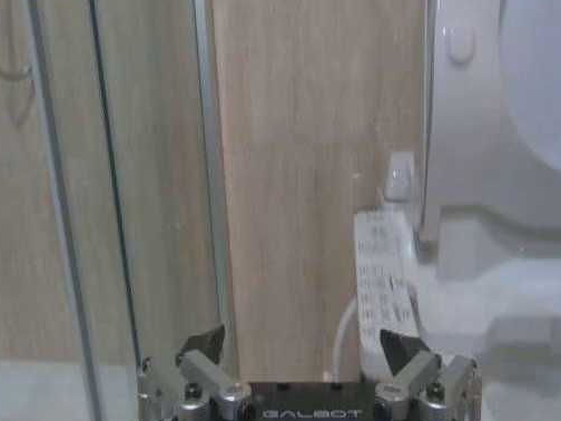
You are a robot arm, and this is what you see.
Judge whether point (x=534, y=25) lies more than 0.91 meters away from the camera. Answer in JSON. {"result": false}
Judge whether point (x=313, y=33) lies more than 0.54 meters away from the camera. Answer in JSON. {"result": true}
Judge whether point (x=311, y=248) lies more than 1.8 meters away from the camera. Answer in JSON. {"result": false}
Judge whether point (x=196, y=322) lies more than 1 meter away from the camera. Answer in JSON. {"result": false}
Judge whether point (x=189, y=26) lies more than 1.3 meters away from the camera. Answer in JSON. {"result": false}
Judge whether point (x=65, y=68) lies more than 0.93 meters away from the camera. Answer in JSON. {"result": false}
